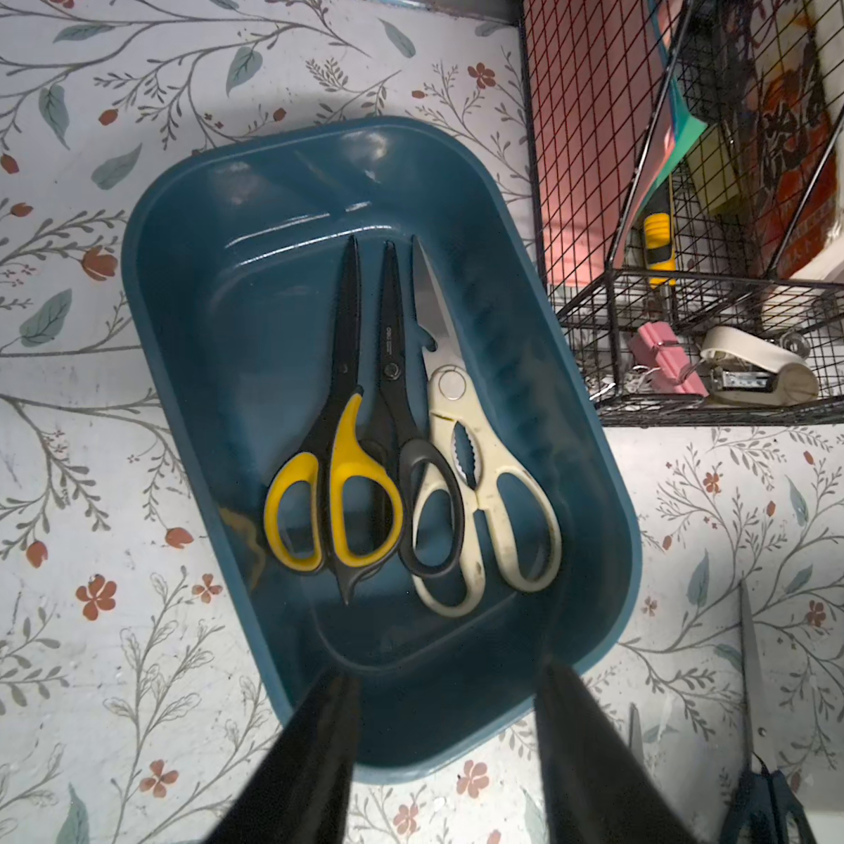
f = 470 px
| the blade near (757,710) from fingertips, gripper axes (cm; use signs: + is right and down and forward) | [19, 18, 11] |
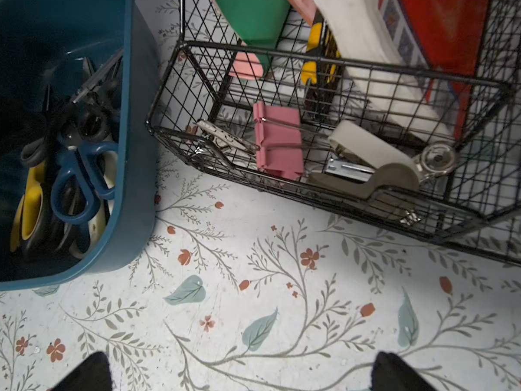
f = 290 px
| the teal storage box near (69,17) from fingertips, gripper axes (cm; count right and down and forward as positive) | [-17, -11, 25] |
